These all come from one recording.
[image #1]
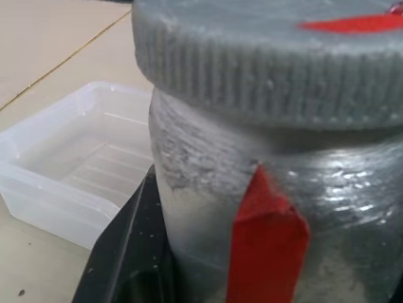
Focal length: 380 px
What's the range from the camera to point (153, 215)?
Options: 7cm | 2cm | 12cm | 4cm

7cm

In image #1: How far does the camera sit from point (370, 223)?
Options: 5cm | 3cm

5cm

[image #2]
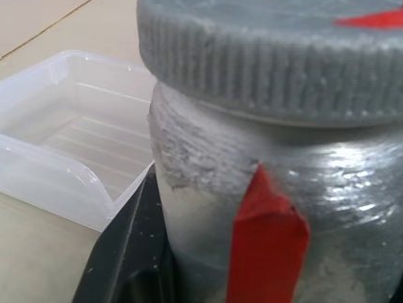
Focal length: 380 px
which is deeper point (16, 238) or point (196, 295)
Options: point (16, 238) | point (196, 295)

point (16, 238)

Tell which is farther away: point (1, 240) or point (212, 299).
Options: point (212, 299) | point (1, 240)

point (1, 240)

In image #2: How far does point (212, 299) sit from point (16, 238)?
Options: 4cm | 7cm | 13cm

13cm

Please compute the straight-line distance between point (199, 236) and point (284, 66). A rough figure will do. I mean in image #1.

3cm.

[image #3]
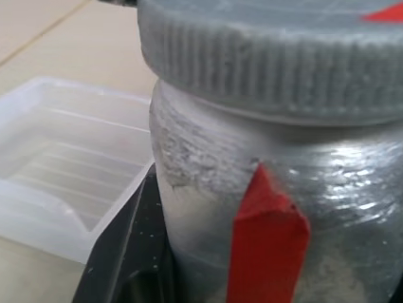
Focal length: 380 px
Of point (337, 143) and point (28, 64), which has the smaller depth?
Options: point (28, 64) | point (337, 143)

point (337, 143)

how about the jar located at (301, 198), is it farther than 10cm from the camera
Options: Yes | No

No

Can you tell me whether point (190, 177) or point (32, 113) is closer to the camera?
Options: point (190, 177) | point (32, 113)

point (190, 177)

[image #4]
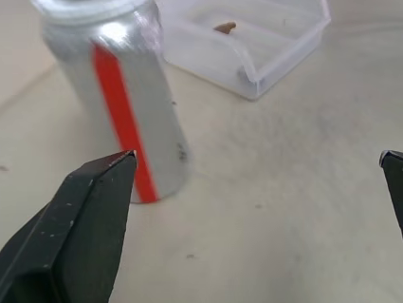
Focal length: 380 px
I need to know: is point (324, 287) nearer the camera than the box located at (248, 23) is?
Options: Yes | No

Yes

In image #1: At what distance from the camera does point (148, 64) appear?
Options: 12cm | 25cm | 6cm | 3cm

6cm

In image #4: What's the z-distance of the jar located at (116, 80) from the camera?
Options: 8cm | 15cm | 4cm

15cm

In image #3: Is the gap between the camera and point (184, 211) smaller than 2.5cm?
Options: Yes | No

No

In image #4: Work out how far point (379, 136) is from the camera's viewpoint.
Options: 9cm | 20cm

20cm

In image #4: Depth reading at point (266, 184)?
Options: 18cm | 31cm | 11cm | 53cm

18cm

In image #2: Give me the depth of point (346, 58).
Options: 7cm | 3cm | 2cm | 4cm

4cm

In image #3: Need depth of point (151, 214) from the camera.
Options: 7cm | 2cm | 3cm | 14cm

7cm

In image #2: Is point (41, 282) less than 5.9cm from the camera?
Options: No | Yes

No

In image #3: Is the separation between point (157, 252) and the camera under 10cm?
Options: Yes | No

Yes

